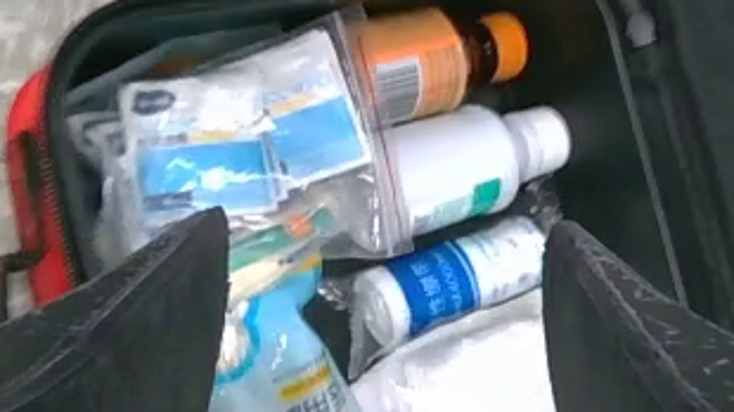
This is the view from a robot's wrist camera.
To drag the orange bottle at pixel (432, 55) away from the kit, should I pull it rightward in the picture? no
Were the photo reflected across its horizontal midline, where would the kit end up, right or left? right
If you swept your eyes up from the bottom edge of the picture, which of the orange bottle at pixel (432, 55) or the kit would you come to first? the kit
